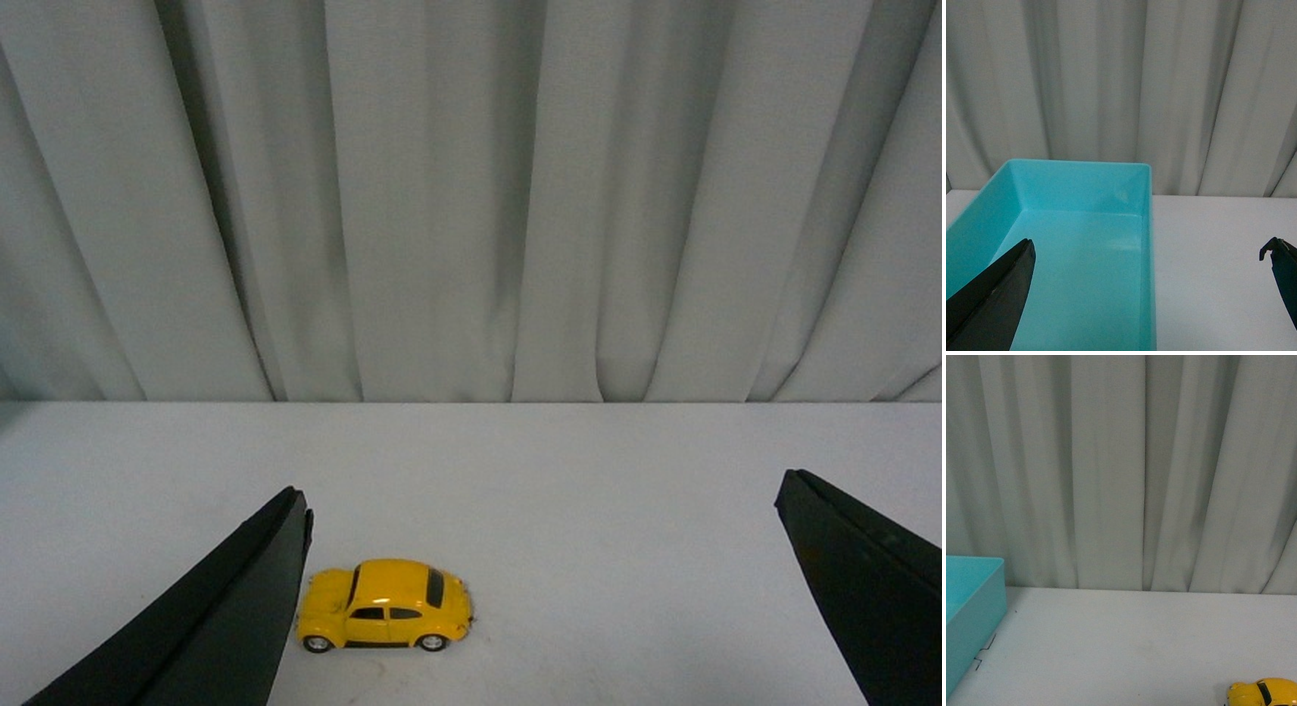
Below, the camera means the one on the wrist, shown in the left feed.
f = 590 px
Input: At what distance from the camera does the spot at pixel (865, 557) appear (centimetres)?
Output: 8 cm
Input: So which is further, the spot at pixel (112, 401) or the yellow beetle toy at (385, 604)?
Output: the spot at pixel (112, 401)
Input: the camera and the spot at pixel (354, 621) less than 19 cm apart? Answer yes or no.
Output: no
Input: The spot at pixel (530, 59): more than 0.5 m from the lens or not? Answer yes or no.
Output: no
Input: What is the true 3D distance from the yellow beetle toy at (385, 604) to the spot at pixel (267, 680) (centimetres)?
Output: 26 cm
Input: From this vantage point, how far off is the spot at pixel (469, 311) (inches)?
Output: 19 in
